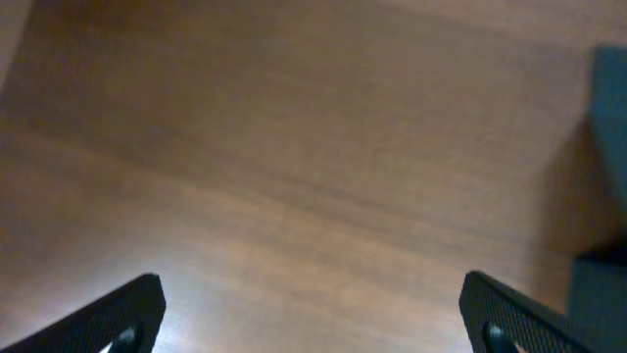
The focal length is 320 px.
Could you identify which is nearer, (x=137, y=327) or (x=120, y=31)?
(x=137, y=327)

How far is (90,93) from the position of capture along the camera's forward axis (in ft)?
1.299

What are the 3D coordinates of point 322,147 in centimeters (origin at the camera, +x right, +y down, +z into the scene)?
(1.0, -3.4, 37.1)

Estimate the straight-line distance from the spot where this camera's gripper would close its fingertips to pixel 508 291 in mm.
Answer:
52

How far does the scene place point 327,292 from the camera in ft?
1.169

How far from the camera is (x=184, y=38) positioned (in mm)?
394

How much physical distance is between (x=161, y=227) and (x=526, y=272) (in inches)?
16.42

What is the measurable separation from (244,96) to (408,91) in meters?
0.194

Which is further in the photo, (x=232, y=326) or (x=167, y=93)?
(x=167, y=93)

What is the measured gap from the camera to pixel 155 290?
0.092 m

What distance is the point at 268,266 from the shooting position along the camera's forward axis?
363 millimetres

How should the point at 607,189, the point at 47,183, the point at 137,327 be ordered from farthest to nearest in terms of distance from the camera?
1. the point at 47,183
2. the point at 607,189
3. the point at 137,327

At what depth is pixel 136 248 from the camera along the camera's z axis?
1.228 ft

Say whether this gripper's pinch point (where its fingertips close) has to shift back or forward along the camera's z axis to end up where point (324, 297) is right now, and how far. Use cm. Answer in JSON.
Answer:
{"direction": "forward", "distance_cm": 26.1}

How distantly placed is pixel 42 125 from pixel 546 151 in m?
0.606

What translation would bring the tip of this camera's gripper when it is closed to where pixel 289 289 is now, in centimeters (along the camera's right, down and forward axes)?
(-2.7, 9.4, 26.4)

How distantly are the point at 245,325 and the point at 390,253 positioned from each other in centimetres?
18.3

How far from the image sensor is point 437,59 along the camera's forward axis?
0.372 m

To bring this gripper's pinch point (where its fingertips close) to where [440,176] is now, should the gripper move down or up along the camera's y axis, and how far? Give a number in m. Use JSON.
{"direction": "up", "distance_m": 0.035}

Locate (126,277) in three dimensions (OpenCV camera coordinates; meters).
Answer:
(-0.221, 0.119, 0.372)

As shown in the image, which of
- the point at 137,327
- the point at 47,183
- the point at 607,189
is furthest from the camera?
the point at 47,183

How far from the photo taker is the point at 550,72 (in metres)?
0.363

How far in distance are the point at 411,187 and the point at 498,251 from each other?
117 mm

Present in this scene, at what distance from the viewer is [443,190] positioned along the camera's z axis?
0.358m

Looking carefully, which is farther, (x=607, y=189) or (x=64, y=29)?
(x=64, y=29)

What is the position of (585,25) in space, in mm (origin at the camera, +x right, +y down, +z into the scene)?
(314, -175, 365)

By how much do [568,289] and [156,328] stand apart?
414 millimetres
